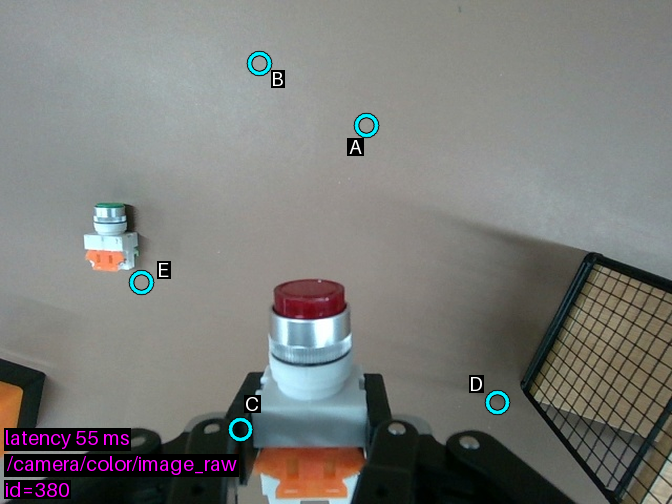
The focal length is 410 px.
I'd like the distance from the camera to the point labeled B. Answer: about 14.4 inches
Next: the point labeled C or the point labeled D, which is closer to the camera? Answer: the point labeled C
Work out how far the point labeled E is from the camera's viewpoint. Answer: about 16.4 inches
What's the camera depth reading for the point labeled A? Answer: about 14.8 inches
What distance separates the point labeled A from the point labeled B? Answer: about 4.4 inches
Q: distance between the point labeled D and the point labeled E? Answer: about 15.6 inches
